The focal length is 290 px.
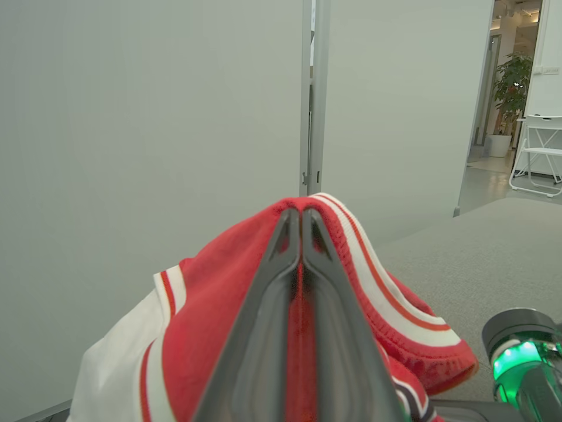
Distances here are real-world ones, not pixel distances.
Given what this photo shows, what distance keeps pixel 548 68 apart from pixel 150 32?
4.456 metres

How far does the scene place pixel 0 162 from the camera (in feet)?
1.580

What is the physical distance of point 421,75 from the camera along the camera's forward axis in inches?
40.05

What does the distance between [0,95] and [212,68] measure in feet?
1.212

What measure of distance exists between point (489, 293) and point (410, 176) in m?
0.734

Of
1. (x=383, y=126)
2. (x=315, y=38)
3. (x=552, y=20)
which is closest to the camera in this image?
(x=315, y=38)

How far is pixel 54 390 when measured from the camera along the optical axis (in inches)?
24.61

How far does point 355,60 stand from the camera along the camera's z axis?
0.841 m

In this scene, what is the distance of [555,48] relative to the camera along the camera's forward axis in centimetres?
302.7

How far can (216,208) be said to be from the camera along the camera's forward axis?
0.730 meters

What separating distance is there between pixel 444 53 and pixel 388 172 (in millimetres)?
502

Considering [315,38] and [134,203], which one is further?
[315,38]

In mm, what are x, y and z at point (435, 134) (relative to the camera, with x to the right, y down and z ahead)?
(648, -321, 1165)

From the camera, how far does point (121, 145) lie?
57.8 cm

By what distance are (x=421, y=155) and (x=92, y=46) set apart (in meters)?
1.116

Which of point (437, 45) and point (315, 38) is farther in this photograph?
point (437, 45)

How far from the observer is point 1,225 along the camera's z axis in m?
0.510

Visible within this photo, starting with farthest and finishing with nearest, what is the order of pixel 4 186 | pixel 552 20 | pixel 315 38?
1. pixel 552 20
2. pixel 315 38
3. pixel 4 186

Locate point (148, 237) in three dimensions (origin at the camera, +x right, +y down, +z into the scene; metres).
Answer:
(-0.302, 0.060, 0.659)

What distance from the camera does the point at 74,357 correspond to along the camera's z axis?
2.079ft

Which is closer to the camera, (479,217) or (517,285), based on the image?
(517,285)

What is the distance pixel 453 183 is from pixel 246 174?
111.3cm

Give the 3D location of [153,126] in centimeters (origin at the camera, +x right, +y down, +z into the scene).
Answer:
(-26.1, -17.5, 59.9)
